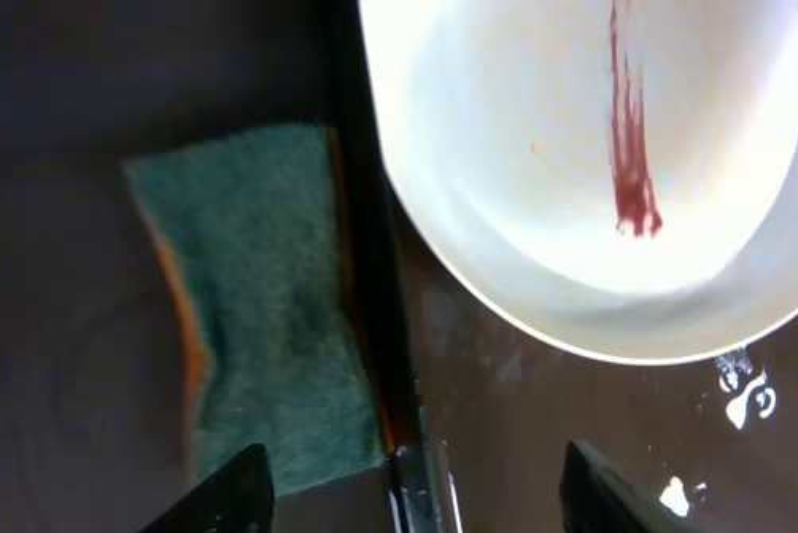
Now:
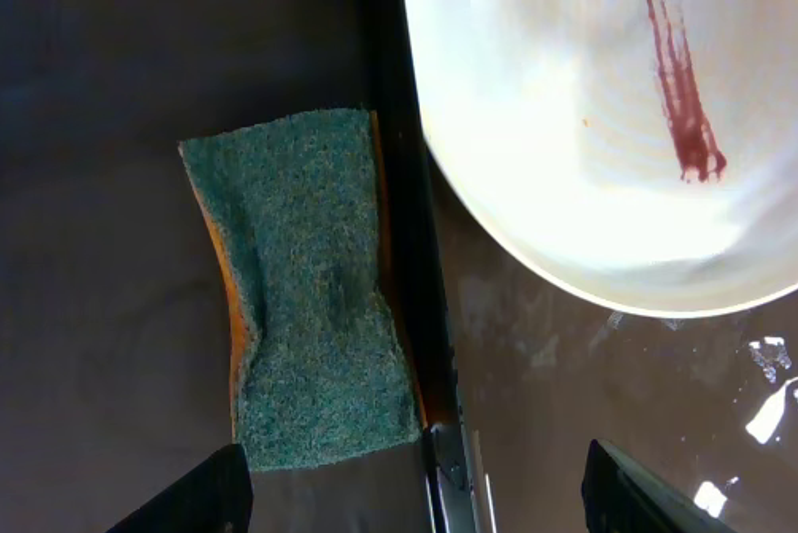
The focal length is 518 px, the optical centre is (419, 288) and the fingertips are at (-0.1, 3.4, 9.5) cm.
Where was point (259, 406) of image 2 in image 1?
[217, 435]
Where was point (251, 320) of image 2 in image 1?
[207, 346]
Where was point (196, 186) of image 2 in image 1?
[144, 207]
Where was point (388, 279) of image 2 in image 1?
[350, 298]
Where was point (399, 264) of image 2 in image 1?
[361, 282]
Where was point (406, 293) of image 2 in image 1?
[368, 310]
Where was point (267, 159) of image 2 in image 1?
[221, 179]
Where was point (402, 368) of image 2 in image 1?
[366, 391]
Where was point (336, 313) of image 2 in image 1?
[296, 337]
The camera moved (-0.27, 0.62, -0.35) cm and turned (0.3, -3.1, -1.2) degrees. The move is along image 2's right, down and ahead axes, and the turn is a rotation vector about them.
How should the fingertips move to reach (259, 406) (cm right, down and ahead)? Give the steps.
Match in image 1: (217, 435)
Lens distortion: small
Corrected for the turn = (217, 435) rotated by (-0.3, 3.1, 1.2) degrees = (245, 431)
Shift in y = 431 − 406 = 25 px
Pixels from centre = 431 − 288 = 143 px
Depth = (focal length × move down − pixels from centre × move ahead) / shift = (518 × 0.62 − 143 × (-0.35)) / 25 = (321.16 − (-50.05)) / 25 = 371.21 / 25 = 14.8 cm
Right of the camera = (x − centre x) × depth / focal length = (259 − 419) × 14.8 / 518 = -4.6 cm
Down from the camera = (y − centre y) × depth / focal length = (406 − 288) × 14.8 / 518 = 3.4 cm
Offset = (right, down, depth) − fingertips = (-4.6, 3.4, 14.8) − (-0.1, 3.4, 9.5) = (-4.5, 0.0, 5.3) cm
Would closing now pinch that exact spot? no
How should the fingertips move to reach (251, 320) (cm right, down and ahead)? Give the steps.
Match in image 1: (207, 346)
Lens distortion: small
Corrected for the turn = (207, 346) rotated by (-0.3, 3.1, 1.2) degrees = (238, 343)
Shift in y = 343 − 320 = 23 px
Pixels from centre = 343 − 288 = 55 px
Depth = (focal length × move down − pixels from centre × move ahead) / shift = (518 × 0.62 − 55 × (-0.35)) / 23 = (321.16 − (-19.25)) / 23 = 340.41 / 23 = 14.8 cm
Right of the camera = (x − centre x) × depth / focal length = (251 − 419) × 14.8 / 518 = -4.8 cm
Down from the camera = (y − centre y) × depth / focal length = (320 − 288) × 14.8 / 518 = 0.9 cm
Offset = (right, down, depth) − fingertips = (-4.8, 0.9, 14.8) − (-0.1, 3.4, 9.5) = (-4.7, -2.5, 5.3) cm
Would closing now pinch that exact spot? no
